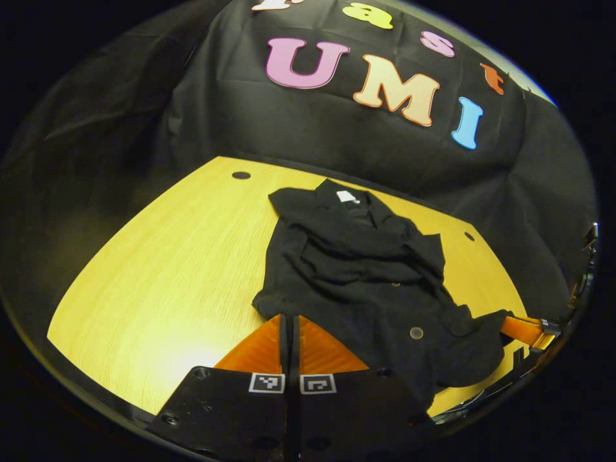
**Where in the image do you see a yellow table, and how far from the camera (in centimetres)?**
(165, 269), 21.9 cm

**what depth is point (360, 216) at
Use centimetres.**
About 44.2 cm.

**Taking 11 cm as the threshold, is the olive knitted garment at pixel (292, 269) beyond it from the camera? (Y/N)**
I can't spot any olive knitted garment.

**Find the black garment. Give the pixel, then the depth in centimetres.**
(359, 276), 28.3 cm

